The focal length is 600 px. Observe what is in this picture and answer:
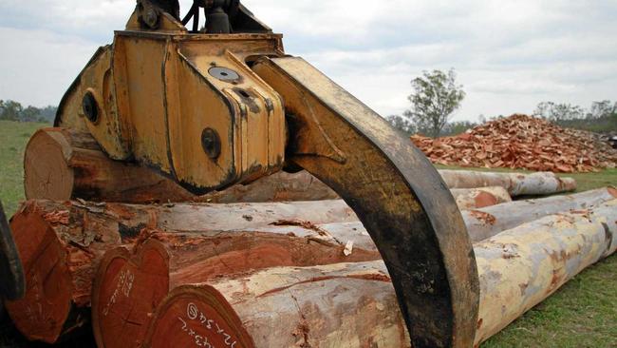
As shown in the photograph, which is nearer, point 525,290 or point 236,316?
point 236,316

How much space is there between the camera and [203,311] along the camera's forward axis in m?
2.42

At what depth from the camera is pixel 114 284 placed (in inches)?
122

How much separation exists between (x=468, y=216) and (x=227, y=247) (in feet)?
10.1

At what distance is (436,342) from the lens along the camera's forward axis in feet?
8.57

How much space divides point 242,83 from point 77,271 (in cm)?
135

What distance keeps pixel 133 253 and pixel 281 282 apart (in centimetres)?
79

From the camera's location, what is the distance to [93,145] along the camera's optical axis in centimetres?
395

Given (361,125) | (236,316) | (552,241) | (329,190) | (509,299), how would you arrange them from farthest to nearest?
(329,190), (552,241), (509,299), (361,125), (236,316)

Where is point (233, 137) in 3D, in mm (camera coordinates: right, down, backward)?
(-335, -162, -2680)

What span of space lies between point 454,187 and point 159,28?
5.92 meters

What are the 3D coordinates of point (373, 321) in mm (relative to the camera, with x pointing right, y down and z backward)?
(301, 684, -2799)

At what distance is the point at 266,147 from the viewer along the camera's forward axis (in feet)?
9.23

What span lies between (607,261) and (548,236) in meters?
1.62

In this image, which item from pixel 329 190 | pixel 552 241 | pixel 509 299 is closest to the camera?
pixel 509 299

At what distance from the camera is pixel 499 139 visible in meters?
17.1

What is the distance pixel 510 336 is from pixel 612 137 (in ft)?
62.1

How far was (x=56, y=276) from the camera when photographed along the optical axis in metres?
3.26

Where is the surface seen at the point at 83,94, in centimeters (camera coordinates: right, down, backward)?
(-141, -50, -379)

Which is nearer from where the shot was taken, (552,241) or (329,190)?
(552,241)

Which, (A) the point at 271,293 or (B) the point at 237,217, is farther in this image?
(B) the point at 237,217

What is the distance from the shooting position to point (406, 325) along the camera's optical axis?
2.74 metres

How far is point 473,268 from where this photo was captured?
2.67 metres
